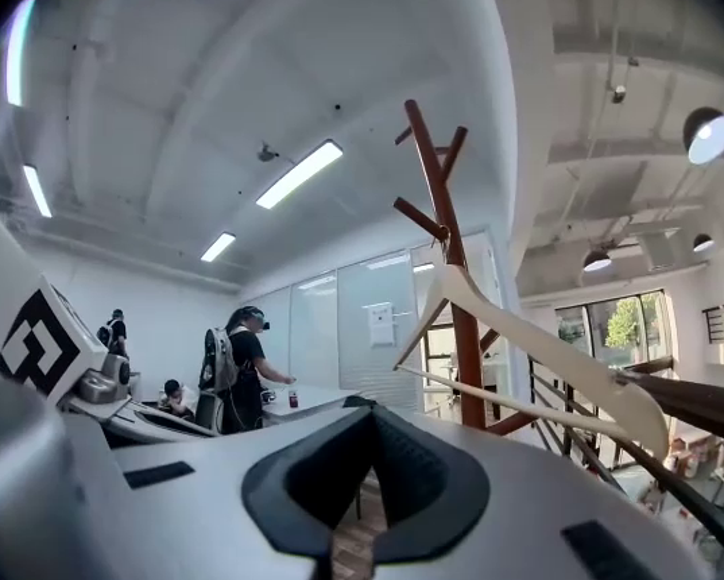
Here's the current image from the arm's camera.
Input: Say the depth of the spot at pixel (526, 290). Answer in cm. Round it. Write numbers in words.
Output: Three hundred ninety-six centimetres
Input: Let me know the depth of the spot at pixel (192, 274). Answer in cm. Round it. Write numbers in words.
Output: Three hundred ninety-three centimetres
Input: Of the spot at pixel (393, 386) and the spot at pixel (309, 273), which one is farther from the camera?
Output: The spot at pixel (309, 273)
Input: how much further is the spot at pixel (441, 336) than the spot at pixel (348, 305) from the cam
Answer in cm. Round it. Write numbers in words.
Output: Two hundred fifty centimetres
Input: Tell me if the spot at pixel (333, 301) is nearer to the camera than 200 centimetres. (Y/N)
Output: N
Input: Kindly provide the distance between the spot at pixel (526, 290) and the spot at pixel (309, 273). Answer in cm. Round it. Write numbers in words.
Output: Four hundred seventy-five centimetres
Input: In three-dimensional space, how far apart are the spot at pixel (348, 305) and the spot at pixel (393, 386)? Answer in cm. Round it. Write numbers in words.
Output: One hundred twenty-three centimetres
